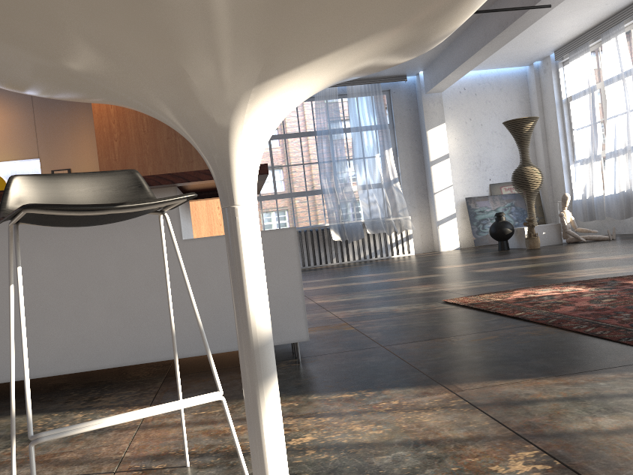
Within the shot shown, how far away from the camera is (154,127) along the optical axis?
518cm

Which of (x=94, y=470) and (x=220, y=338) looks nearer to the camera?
(x=94, y=470)

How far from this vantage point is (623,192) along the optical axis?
12.2 metres

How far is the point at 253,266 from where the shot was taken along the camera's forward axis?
3.06 feet

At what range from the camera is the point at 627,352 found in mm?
2614

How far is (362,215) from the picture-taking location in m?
14.8

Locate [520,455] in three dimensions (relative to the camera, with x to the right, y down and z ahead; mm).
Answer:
(502, 536, 1629)

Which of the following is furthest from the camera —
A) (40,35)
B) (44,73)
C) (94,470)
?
(94,470)

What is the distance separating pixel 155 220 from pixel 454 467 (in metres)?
1.96

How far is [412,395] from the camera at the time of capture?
2.33m

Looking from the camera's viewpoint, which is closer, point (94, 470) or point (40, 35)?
point (40, 35)

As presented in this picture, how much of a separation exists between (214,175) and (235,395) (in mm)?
1898

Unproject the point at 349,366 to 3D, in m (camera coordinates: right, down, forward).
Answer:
(0.15, 0.58, 2.99)

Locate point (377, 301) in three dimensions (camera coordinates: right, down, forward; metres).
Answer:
(0.52, 0.55, 5.68)

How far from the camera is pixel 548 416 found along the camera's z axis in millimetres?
1909

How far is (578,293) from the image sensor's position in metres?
4.46

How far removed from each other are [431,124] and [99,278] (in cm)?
1244

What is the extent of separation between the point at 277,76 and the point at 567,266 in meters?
6.71

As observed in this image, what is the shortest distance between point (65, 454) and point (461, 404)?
1280mm

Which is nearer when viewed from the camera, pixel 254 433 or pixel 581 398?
pixel 254 433

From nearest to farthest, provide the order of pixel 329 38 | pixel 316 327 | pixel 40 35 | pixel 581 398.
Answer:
pixel 40 35 → pixel 329 38 → pixel 581 398 → pixel 316 327

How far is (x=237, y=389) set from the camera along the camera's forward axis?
279 centimetres

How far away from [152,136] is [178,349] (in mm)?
2519
